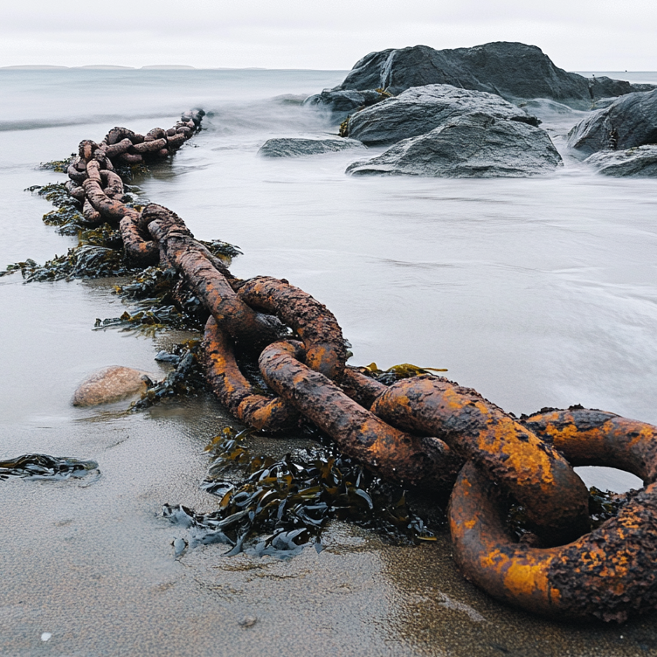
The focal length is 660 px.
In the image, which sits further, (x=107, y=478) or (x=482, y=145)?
(x=482, y=145)

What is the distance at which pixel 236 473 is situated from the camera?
1564mm

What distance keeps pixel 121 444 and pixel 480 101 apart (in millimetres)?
10363

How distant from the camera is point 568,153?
10036 mm

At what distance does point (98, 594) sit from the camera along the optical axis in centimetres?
114

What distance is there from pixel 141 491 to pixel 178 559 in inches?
10.8

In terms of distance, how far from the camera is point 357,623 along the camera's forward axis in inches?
42.7

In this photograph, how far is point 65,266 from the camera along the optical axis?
11.2 feet

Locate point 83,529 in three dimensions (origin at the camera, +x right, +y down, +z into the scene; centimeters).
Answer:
(-49, 40, 132)

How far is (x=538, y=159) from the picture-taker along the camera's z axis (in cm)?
816

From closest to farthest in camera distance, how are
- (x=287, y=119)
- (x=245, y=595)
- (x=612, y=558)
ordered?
(x=612, y=558)
(x=245, y=595)
(x=287, y=119)

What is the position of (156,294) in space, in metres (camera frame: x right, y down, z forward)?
(-0.77, -0.15, 2.99)

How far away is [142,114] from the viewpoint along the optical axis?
55.4ft

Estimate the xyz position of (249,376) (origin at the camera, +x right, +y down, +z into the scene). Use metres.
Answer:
(-0.24, 0.15, 2.02)

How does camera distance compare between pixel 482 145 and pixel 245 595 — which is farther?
pixel 482 145

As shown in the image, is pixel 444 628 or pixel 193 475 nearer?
pixel 444 628

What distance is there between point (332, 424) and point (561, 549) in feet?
1.69

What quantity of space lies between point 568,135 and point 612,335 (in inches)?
385

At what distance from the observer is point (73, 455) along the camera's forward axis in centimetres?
162

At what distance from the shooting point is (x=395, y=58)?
50.4 ft

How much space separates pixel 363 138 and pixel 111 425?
9.54m

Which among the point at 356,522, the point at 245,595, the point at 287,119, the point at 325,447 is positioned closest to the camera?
the point at 245,595

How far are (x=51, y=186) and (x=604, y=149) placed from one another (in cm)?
713
